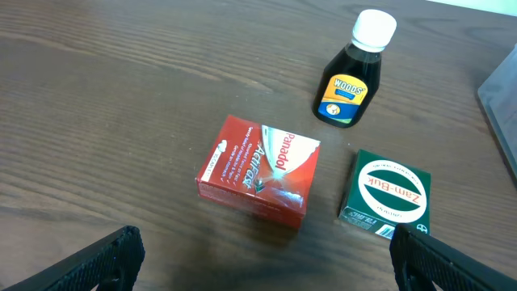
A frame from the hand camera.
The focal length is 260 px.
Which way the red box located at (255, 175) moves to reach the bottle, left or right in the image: right.
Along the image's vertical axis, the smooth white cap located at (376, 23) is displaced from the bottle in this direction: up.
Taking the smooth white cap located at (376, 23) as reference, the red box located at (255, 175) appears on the left side in the photo.
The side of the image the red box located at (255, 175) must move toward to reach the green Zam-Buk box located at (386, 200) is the right.
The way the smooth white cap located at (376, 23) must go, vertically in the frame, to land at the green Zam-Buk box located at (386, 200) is down.
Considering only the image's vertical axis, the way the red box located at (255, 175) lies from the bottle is down.
